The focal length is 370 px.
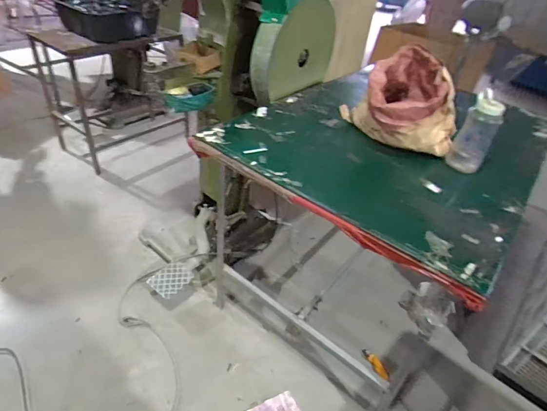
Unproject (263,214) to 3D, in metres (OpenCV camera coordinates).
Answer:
(-0.053, 0.048, 2.068)

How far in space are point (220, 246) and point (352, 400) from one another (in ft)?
2.439

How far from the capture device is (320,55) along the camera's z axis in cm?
151.5

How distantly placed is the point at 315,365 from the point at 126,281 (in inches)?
35.00

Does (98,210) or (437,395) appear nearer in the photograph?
(437,395)

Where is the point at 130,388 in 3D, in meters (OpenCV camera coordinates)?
(-0.486, 0.623, 1.262)

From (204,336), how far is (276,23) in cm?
116.9

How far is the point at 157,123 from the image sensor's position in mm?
2760

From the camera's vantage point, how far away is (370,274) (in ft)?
5.551

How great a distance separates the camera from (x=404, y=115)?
102.9 cm

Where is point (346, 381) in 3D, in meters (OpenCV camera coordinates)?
(0.269, 0.650, 1.364)

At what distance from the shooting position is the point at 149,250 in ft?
5.787

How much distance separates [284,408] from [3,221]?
5.381 feet

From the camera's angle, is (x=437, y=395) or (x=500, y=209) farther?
(x=437, y=395)

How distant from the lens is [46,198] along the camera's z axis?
80.32 inches

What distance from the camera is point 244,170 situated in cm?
99.1

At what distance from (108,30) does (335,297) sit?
1.845 m

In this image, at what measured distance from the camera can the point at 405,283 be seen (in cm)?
168.9

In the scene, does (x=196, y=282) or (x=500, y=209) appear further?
(x=196, y=282)

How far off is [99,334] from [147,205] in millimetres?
791

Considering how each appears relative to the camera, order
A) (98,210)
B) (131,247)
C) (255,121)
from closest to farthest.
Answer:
(255,121), (131,247), (98,210)

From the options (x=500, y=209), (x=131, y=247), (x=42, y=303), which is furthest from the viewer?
(x=131, y=247)

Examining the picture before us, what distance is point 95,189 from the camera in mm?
2148
